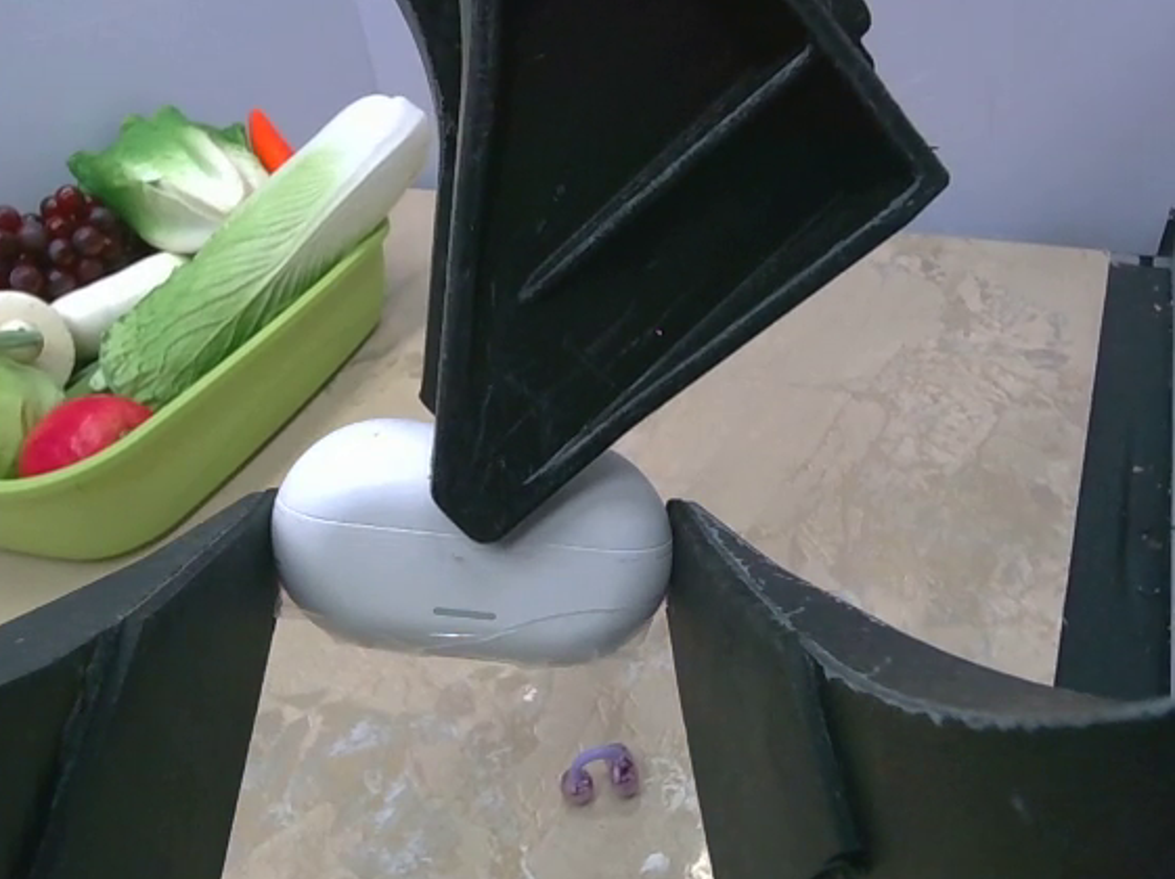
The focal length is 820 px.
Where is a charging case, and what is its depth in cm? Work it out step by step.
Location: (375, 561)
Endpoints: (272, 518), (669, 568)
Size in pixels = √((669 - 272)² + (568 - 518)²) = 400 px
Physical size ≈ 6.4 cm
Distance = focal length × physical size / size in pixels = 820 × 6.4 / 400 = 13.1 cm
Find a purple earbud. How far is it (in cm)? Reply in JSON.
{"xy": [577, 785], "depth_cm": 30.6}
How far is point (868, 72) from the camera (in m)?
0.10
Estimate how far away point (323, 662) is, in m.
0.38
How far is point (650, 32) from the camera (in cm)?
10.3
